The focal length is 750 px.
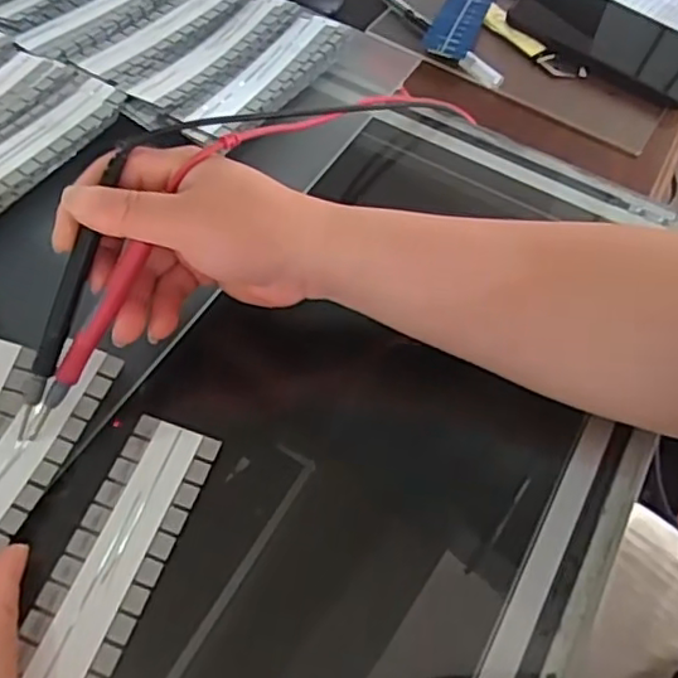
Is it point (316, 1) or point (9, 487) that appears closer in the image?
point (9, 487)

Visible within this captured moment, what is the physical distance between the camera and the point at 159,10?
47.3cm

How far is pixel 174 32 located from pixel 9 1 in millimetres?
120

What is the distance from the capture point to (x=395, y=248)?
1.057 ft

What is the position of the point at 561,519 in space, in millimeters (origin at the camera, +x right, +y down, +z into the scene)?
(93, 73, 336)

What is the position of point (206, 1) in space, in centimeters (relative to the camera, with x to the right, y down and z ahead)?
(-9.0, -22.7, 47.4)

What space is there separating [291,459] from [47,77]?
2.329ft

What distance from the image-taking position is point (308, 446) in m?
1.05

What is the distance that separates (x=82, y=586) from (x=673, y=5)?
0.70m

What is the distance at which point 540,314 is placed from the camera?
12.35 inches

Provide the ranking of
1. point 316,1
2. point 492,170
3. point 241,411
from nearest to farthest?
point 492,170 → point 316,1 → point 241,411

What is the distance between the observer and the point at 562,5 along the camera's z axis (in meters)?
0.65

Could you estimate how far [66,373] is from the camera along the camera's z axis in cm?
32.1

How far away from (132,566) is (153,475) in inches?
1.45

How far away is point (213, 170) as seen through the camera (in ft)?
1.02

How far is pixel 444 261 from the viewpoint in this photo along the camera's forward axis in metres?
0.32

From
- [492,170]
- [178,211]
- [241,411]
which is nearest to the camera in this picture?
[178,211]

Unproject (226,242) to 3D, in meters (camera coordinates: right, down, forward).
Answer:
(-0.046, -0.040, 0.302)

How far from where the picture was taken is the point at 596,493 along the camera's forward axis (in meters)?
0.34

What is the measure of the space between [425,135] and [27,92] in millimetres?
242

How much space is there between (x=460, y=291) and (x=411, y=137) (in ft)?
0.58

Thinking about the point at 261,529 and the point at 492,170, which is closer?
the point at 492,170

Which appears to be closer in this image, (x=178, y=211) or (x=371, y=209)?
(x=178, y=211)
